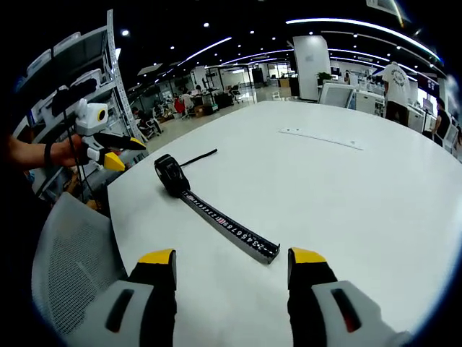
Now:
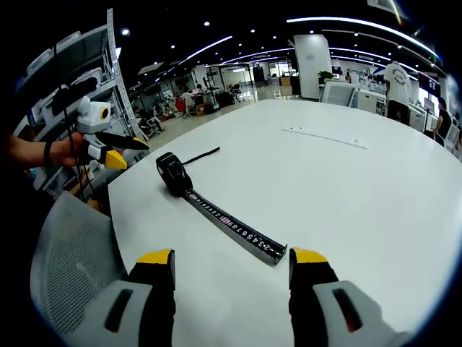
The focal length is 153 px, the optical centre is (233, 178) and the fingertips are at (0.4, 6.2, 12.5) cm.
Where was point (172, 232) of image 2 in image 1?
[171, 232]
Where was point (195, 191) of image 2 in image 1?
[192, 193]
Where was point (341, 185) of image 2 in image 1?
[337, 186]
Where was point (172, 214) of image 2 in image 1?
[170, 214]
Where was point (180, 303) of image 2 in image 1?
[181, 303]
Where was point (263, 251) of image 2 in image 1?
[256, 250]
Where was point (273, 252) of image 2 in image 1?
[267, 251]
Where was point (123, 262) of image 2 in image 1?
[123, 262]
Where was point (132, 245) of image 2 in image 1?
[131, 245]
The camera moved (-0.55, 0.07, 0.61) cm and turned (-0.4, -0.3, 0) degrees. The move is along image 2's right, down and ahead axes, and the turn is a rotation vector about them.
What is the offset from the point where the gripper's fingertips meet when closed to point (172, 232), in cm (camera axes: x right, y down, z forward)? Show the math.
Match in image 1: (171, 232)
Lens distortion: small
Corrected for the turn = (171, 232) rotated by (0.4, 0.3, 0) degrees = (172, 231)
Shift in y = 231 - 232 = -1 px, too small to triangulate
Depth ≈ 24.6 cm
Right of the camera ≈ -10.8 cm
Down from the camera ≈ 9.5 cm
From the fingertips = (right, down, depth) - fingertips = (-10.8, 9.5, 24.6) - (0.4, 6.2, 12.5) = (-11.2, 3.3, 12.1) cm
Between the fingers? no
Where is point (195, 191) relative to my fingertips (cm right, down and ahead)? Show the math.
Match in image 1: (192, 193)
Lens distortion: small
Corrected for the turn = (192, 193) rotated by (0.4, 0.3, 0) degrees = (193, 192)
Shift in x = 193 - 195 = -2 px, too small to triangulate
Depth ≈ 31.2 cm
Right of the camera ≈ -8.0 cm
Down from the camera ≈ 2.7 cm
From the fingertips = (right, down, depth) - fingertips = (-8.0, 2.7, 31.2) - (0.4, 6.2, 12.5) = (-8.4, -3.5, 18.7) cm
Between the fingers? no
